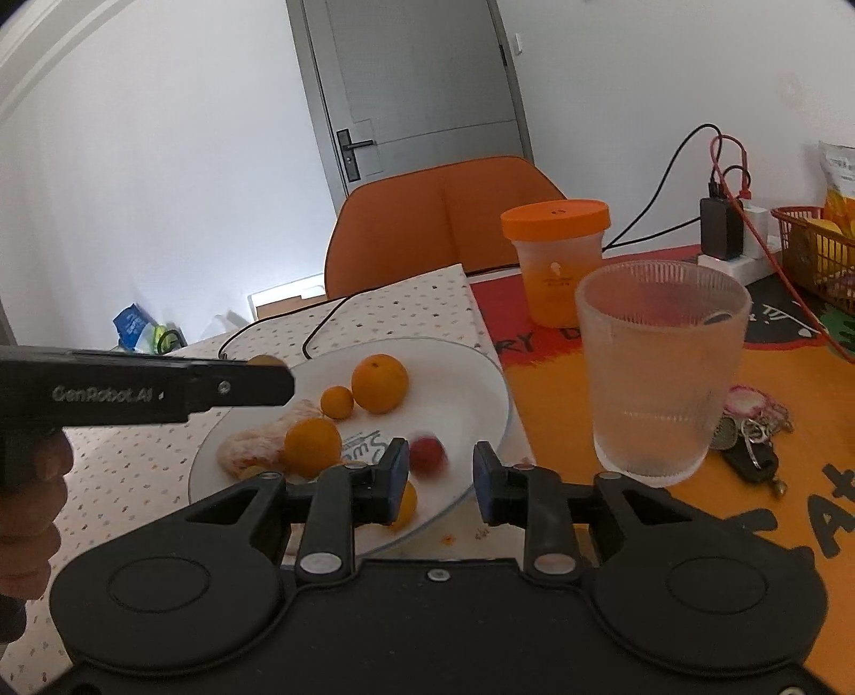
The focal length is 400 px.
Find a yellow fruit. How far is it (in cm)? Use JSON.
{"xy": [381, 379], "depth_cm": 26.4}
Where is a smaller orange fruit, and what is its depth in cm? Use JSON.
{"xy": [336, 401], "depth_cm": 27.4}
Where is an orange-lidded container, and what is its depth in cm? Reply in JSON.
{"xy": [556, 237], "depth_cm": 30.2}
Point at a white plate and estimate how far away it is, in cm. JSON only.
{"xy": [458, 399], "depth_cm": 24.8}
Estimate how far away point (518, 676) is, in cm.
3.5
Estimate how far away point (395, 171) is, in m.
1.510
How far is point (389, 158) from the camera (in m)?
1.485
